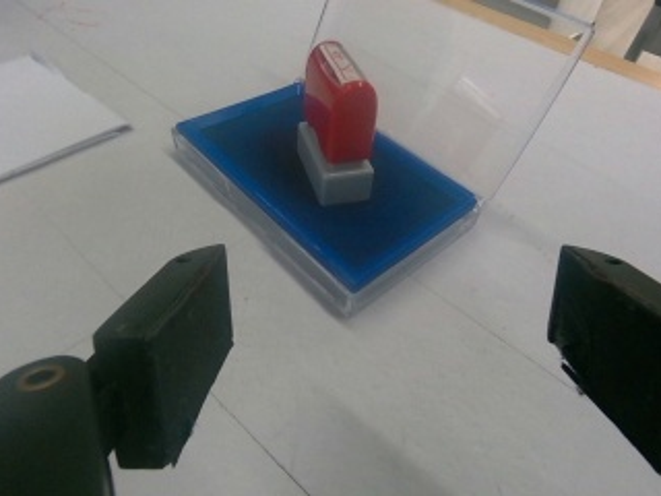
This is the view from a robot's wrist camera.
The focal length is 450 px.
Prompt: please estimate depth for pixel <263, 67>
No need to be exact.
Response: 12in

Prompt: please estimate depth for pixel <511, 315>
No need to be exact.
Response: 7in

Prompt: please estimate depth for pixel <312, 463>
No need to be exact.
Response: 6in

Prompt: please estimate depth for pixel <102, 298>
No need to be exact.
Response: 7in

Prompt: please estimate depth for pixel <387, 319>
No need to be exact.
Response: 7in

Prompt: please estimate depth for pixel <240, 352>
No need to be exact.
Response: 7in

